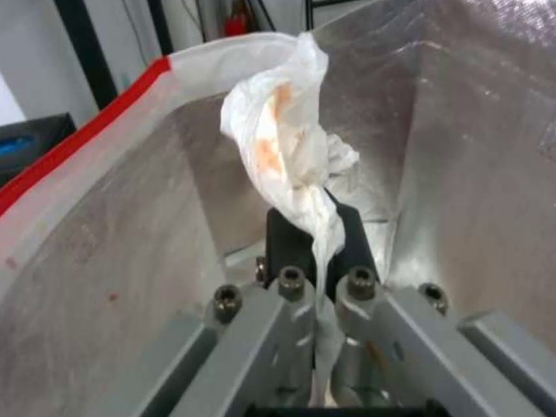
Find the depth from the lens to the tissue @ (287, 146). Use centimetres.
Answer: 11.9 cm
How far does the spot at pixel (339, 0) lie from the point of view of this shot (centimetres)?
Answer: 259.1 cm
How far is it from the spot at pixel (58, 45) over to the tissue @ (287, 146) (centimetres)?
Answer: 83.5 cm
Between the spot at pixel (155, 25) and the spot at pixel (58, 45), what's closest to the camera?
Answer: the spot at pixel (58, 45)
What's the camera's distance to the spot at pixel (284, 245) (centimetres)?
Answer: 11.4 cm
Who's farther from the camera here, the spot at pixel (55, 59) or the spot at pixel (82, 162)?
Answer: the spot at pixel (55, 59)
